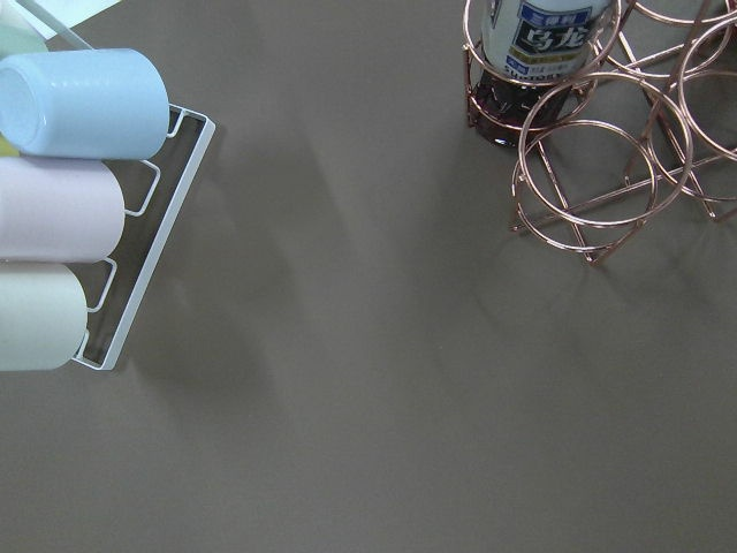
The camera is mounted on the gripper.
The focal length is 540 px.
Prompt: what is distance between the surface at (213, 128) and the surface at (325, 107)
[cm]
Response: 9.9

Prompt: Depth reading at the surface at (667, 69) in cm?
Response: 39.9

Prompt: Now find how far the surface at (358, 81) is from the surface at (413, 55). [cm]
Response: 4.9

